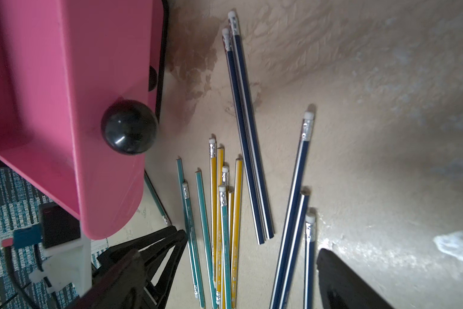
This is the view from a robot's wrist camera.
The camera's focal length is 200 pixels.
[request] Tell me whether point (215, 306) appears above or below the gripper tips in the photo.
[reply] In the photo, point (215, 306) is below the gripper tips.
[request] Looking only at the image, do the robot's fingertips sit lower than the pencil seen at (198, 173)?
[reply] Yes.
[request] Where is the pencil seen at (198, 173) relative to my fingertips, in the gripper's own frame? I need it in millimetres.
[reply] Go 41 mm to the left, 50 mm down and 149 mm forward.
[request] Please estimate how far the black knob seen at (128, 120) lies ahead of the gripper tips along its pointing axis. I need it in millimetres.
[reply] 44 mm in the pointing direction.
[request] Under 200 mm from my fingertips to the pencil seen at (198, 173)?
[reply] Yes.
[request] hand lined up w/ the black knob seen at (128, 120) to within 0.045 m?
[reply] No.
